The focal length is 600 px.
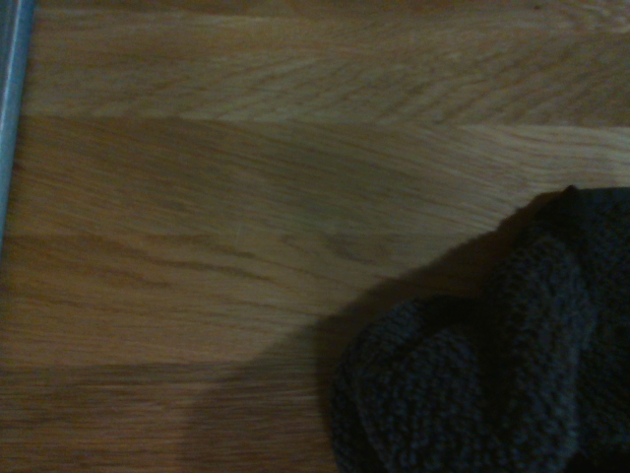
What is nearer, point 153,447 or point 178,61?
point 153,447

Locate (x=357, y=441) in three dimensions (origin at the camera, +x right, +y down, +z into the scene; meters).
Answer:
(0.015, 0.075, 0.212)

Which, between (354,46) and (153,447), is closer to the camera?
(153,447)

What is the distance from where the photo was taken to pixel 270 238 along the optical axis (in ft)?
0.82

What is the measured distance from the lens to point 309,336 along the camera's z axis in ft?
0.78

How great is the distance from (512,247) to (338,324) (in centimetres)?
8.4

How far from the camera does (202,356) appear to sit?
0.763ft

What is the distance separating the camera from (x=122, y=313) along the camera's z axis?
9.20 inches

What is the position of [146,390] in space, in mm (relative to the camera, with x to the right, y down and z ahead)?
(-64, 60, 227)

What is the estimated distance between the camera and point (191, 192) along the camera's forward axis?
0.25 metres

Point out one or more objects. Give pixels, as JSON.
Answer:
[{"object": "rag", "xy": [491, 365]}]

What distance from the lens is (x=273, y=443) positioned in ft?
0.74

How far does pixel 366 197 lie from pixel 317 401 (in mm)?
88

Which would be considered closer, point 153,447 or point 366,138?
point 153,447

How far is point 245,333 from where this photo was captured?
0.777ft

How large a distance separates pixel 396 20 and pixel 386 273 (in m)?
0.12

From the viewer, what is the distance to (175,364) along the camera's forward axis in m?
0.23

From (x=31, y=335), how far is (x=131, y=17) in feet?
0.48
